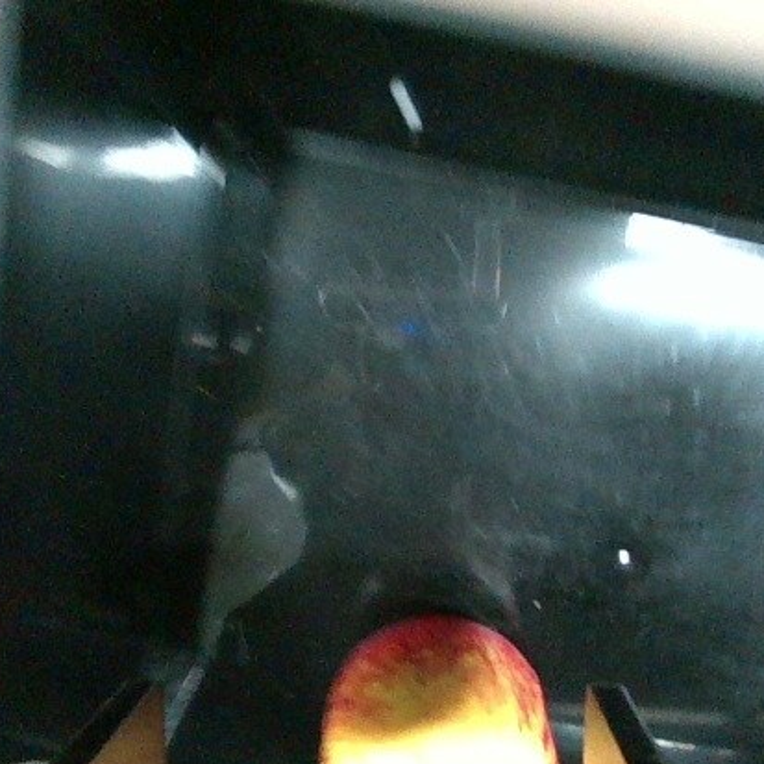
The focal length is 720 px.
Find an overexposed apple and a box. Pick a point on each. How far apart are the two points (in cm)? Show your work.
Overexposed apple: pixel (443, 755), depth ≈ 17.6 cm
Box: pixel (563, 370), depth ≈ 22.1 cm
Offset across the image ≈ 10.7 cm
Depth offset = 22.1 − 17.6 = 4.5 cm
Straight-line distance = √(offset across the image² + depth offset²) = √(10.7² + 4.5²) = 11.6 cm
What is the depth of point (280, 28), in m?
0.133
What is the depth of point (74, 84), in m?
0.136
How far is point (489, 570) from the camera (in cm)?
23.5
